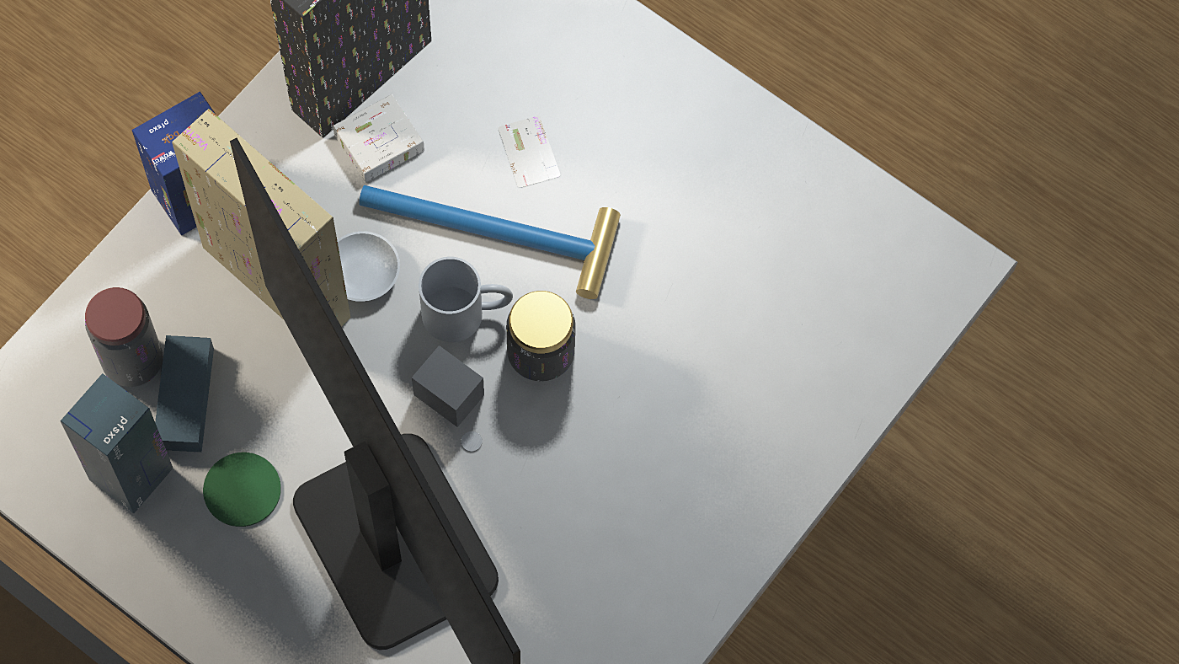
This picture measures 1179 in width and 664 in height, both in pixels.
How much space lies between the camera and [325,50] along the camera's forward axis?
116.94 inches

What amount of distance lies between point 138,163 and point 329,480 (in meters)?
1.27

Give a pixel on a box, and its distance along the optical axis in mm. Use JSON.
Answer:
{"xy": [117, 442], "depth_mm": 2780}

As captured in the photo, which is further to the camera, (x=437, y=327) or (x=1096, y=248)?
(x=1096, y=248)

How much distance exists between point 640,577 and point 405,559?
26.8 cm

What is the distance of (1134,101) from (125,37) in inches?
64.07

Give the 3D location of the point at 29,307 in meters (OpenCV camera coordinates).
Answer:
(-0.864, -0.037, 3.988)

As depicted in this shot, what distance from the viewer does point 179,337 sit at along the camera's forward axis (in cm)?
300.6

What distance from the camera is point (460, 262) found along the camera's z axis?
2994 millimetres

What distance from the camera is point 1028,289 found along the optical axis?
4.03 meters

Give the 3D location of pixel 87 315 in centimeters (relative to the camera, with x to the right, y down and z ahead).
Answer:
(-56.3, -1.8, 289.8)

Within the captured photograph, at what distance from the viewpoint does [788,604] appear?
12.576 feet

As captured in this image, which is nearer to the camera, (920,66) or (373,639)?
(373,639)

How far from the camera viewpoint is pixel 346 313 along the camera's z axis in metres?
3.03

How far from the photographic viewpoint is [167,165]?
9.656 feet

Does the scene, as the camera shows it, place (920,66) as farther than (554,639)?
Yes

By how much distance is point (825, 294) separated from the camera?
3078 mm

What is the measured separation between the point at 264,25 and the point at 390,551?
1527mm
